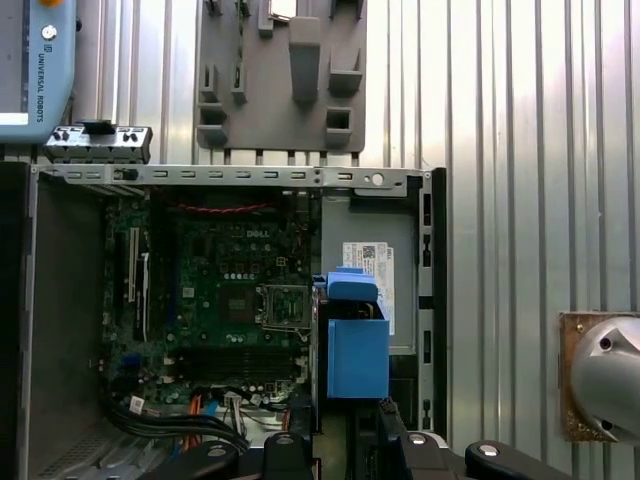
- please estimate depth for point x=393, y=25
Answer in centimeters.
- approx. 50.4 centimeters
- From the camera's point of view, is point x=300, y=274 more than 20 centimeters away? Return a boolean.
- true
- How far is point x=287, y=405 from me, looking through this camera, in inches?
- approx. 18.1 inches
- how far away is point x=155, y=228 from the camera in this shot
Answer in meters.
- approx. 0.405 meters
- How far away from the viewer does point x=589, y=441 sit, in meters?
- approx. 0.486 meters
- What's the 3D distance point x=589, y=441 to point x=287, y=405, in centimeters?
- approx. 37.8 centimeters
